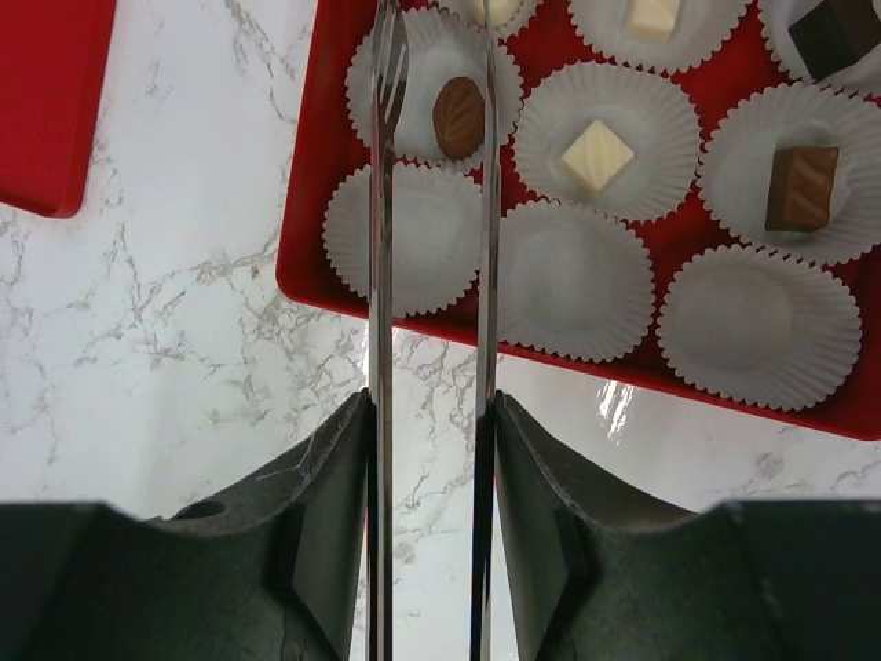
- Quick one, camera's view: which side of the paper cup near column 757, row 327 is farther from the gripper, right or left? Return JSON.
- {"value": "right"}
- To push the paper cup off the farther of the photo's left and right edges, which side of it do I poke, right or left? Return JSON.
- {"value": "right"}
